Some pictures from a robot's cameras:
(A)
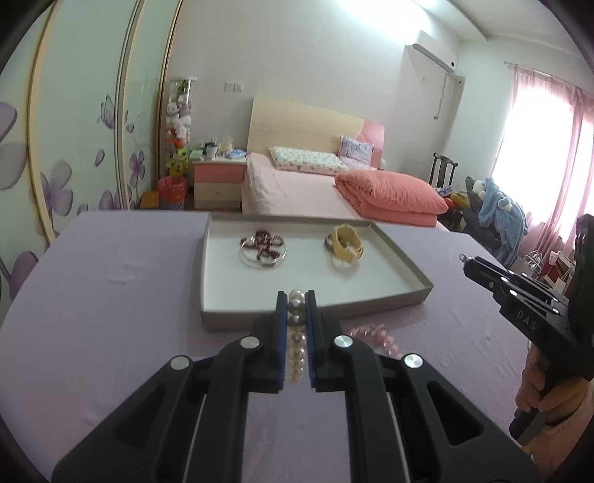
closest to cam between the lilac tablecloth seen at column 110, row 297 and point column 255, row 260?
The lilac tablecloth seen at column 110, row 297.
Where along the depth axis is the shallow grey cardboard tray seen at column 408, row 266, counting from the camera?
About 365 mm.
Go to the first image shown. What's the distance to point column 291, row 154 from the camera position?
About 1905 mm.
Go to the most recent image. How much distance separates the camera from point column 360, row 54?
About 1738 mm.
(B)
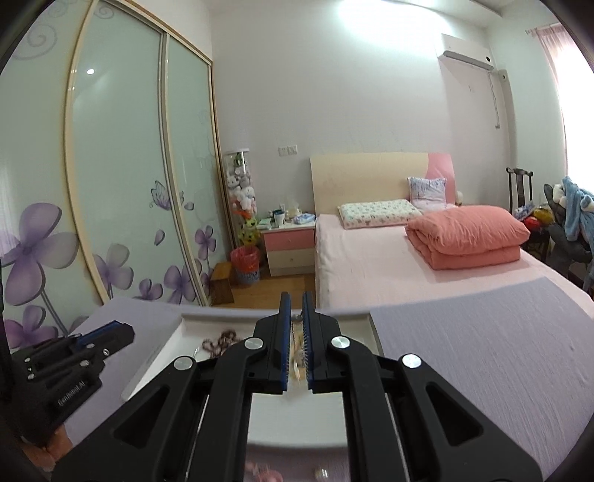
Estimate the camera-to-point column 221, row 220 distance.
About 2152 mm.
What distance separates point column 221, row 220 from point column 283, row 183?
About 701 mm.
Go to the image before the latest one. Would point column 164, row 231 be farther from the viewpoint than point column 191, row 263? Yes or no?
Yes.
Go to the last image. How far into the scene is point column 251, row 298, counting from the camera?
About 1781 mm.
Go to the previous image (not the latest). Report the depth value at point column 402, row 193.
About 1293 mm.
